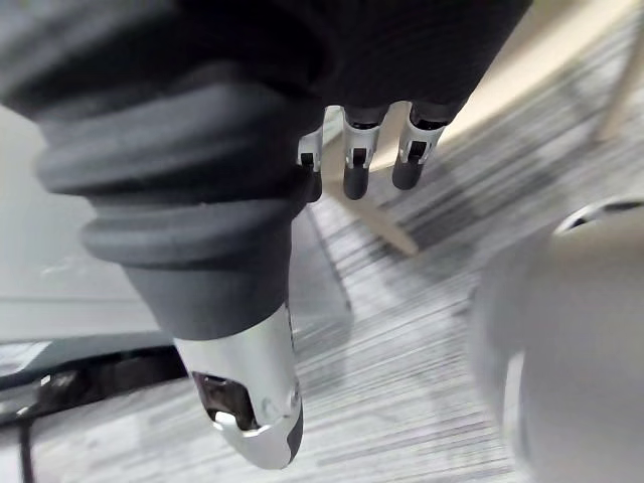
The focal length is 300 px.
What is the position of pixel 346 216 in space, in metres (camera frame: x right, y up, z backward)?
(0.076, 0.082, -0.696)

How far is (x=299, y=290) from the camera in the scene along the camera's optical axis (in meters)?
0.510

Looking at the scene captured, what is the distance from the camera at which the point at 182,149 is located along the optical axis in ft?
0.141

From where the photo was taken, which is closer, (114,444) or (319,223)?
(319,223)

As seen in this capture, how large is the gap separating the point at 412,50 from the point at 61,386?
35.0cm

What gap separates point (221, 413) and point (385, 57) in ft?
0.268

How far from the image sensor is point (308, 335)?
723 millimetres

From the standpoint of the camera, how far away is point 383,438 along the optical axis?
609 mm

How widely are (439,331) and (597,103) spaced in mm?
454

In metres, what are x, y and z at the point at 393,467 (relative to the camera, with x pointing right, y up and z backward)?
(0.157, -0.419, -0.594)

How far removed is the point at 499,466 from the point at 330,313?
37.7 cm

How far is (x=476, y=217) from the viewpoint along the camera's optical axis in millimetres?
559

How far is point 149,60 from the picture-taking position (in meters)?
0.037

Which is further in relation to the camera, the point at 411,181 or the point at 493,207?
the point at 493,207

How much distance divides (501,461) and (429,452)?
0.385 ft

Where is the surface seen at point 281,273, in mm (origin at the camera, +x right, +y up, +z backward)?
(-7, -4, -62)

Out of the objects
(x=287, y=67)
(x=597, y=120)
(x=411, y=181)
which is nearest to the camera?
(x=287, y=67)

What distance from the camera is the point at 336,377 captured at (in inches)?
26.54

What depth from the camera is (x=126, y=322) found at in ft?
0.843

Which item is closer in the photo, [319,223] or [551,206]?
[551,206]

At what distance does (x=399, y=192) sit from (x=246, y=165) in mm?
629

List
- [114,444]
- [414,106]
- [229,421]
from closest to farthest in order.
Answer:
[229,421] < [414,106] < [114,444]

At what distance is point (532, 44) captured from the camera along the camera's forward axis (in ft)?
0.633
